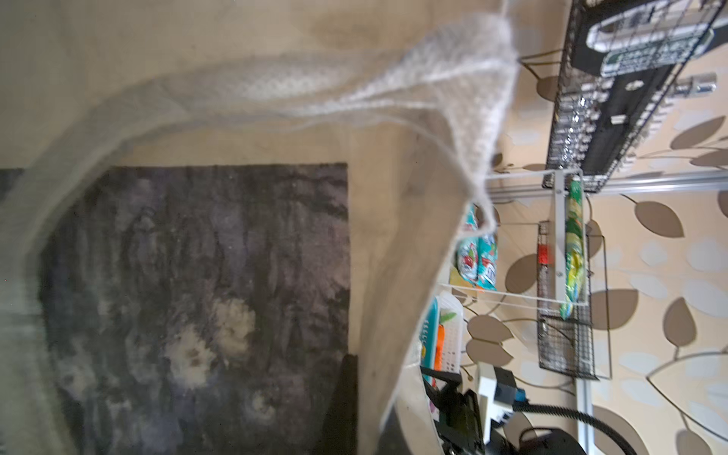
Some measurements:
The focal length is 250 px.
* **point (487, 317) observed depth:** 84.8 cm.
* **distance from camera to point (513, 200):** 89.2 cm.
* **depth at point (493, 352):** 80.8 cm.
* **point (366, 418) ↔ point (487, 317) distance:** 91.4 cm.
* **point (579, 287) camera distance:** 40.2 cm.
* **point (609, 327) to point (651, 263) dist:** 19.3 cm.
